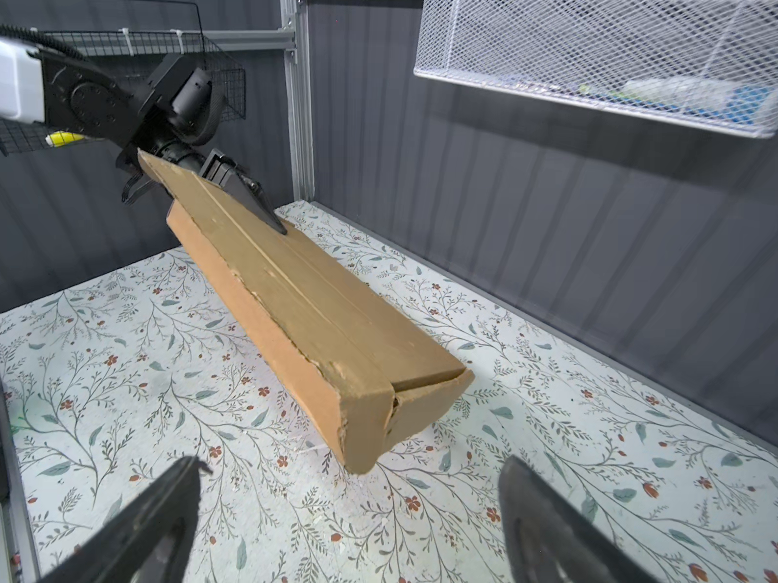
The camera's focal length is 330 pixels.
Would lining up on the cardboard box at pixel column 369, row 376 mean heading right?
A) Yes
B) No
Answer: A
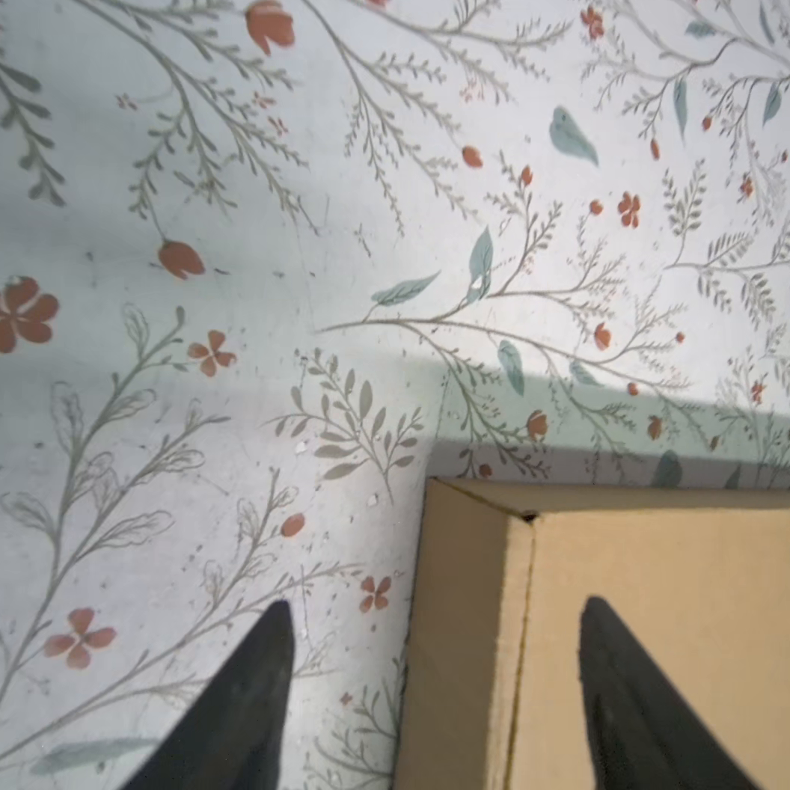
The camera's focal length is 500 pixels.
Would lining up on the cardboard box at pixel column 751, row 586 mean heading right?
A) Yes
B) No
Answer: A
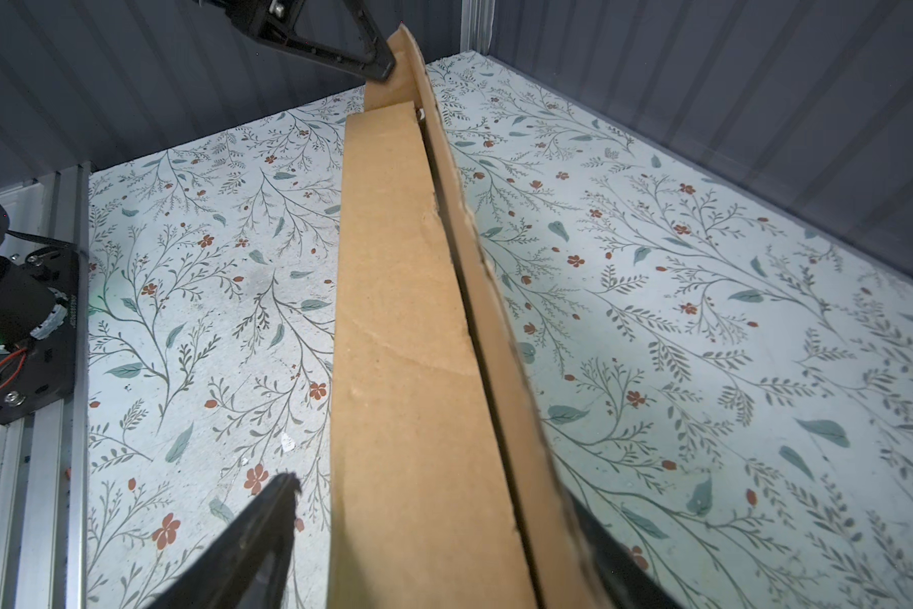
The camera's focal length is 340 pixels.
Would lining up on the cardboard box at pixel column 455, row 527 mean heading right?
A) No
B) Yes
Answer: B
